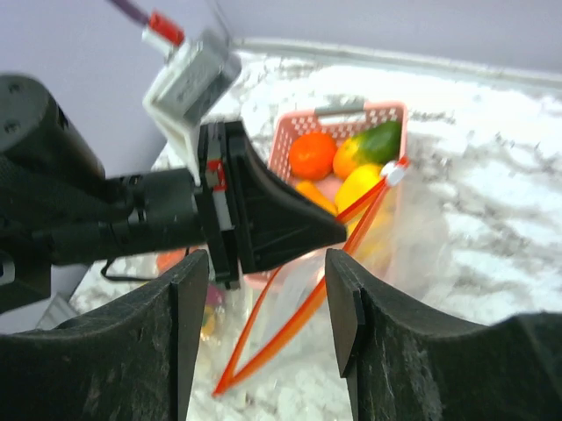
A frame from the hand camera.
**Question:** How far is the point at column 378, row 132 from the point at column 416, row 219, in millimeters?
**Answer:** 141 millimetres.

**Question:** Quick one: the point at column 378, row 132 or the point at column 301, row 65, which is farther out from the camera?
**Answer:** The point at column 301, row 65.

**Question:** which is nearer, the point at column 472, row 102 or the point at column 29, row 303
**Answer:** The point at column 29, row 303.

